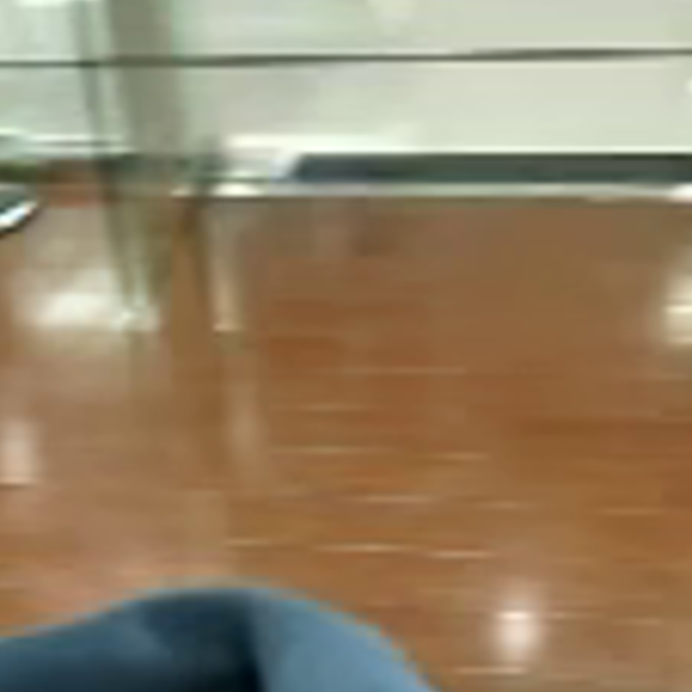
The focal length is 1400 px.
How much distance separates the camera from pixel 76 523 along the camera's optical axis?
105.9 cm

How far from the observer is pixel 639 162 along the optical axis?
1.483 m

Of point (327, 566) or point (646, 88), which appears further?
point (646, 88)

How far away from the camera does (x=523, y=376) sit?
1.184 meters

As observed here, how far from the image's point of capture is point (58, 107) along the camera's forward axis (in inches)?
61.71

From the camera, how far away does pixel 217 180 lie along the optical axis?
1523 millimetres

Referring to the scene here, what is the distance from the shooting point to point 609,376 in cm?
117.6

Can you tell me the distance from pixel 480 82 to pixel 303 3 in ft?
0.661

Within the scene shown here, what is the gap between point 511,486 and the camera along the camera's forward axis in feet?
3.493

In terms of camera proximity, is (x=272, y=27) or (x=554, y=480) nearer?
(x=554, y=480)

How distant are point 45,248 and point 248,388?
0.345 metres

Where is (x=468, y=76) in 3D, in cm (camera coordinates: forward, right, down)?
(148.7, 12.7, -27.9)

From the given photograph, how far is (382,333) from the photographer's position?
125.3 centimetres

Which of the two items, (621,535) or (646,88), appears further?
(646,88)

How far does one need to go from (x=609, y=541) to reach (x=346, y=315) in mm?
374

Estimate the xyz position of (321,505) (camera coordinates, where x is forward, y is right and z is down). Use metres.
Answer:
(1.061, -0.019, 0.121)

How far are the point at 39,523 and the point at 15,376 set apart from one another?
0.210 m

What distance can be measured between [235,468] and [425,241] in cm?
38.2

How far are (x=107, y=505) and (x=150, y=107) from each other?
60.2cm

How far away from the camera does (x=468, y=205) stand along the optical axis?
4.727 feet

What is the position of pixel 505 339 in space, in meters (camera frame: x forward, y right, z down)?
(1.234, 0.138, -0.005)
